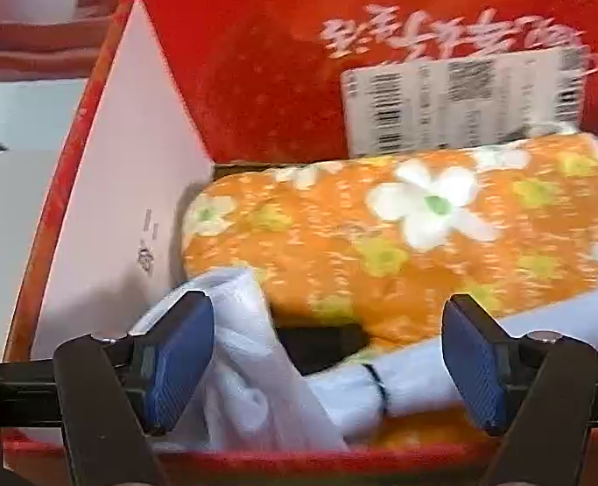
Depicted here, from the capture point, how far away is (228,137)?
345mm

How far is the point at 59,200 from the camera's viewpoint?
190 mm

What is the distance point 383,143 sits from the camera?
0.348 m

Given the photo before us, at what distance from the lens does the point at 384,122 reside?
33.7 centimetres

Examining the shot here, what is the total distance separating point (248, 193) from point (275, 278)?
1.95 inches

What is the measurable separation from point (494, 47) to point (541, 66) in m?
0.030

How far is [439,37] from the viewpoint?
11.87 inches

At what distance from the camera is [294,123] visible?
1.106ft

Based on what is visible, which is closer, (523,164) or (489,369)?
(489,369)

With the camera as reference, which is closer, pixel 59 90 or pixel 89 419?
pixel 89 419

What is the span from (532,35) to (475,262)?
13.1 centimetres

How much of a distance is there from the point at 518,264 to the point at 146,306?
0.469 ft

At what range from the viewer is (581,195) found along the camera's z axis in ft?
0.892

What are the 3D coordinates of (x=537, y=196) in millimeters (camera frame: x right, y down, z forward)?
(104, -19, 273)

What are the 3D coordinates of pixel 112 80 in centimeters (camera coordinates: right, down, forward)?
(-7.3, -6.1, 24.1)

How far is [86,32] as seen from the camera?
0.547 meters

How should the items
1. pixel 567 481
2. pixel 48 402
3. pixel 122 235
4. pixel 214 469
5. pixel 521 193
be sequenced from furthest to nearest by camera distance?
1. pixel 521 193
2. pixel 122 235
3. pixel 214 469
4. pixel 48 402
5. pixel 567 481

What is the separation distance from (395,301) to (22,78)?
489 mm

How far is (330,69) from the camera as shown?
314mm

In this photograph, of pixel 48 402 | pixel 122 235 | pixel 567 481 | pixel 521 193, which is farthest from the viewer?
pixel 521 193

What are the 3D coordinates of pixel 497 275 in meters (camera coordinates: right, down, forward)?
(0.075, 0.014, 0.243)

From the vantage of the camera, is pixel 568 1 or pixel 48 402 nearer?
pixel 48 402

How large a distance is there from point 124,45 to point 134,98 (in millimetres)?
23
